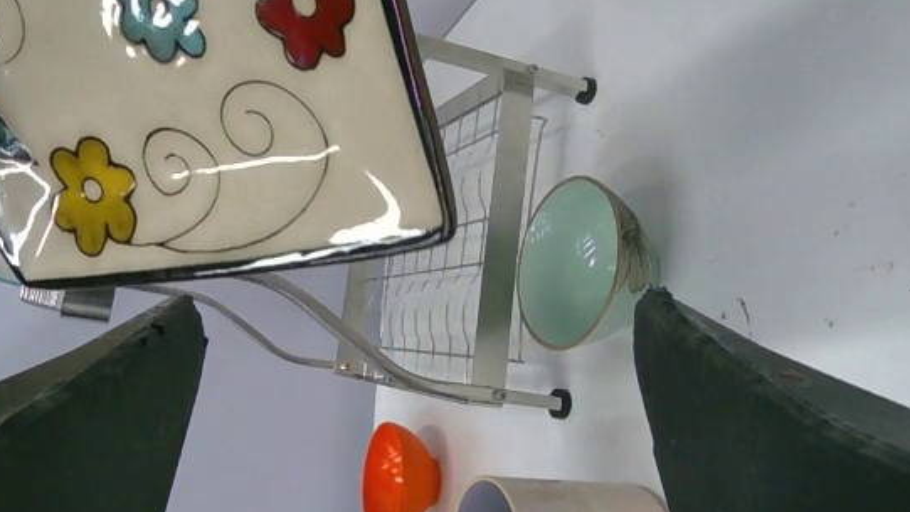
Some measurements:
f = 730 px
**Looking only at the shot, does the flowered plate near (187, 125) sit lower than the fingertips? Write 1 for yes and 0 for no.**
0

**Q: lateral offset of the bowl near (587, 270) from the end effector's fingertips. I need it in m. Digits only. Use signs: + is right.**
0.12

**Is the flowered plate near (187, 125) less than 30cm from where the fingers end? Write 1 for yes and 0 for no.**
1

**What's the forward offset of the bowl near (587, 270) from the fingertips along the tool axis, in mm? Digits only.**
224

